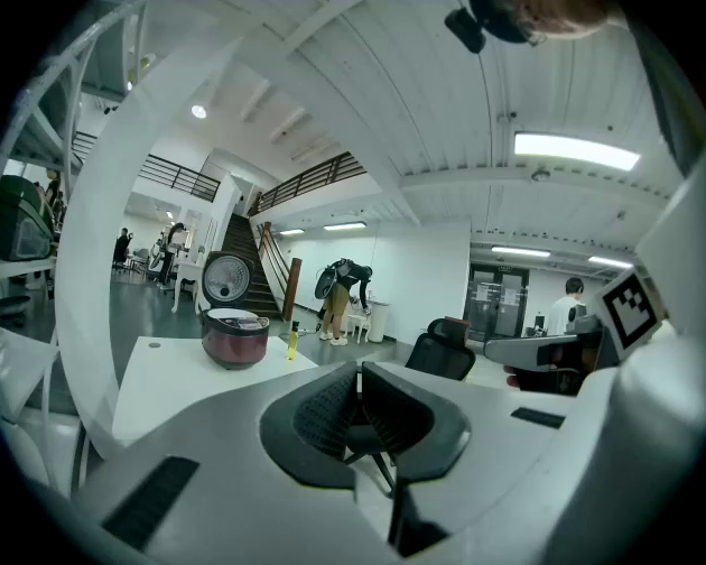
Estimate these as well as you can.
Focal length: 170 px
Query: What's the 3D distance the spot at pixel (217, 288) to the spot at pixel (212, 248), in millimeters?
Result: Close to 2231mm.
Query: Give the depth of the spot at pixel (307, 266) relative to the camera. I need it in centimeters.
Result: I'd say 466.5cm.
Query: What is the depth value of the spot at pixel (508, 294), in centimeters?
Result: That's 379.9cm.
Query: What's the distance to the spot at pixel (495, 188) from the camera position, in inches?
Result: 67.0in.
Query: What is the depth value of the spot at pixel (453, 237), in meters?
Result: I'd estimate 2.783m.
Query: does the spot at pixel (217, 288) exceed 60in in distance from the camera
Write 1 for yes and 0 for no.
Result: 0
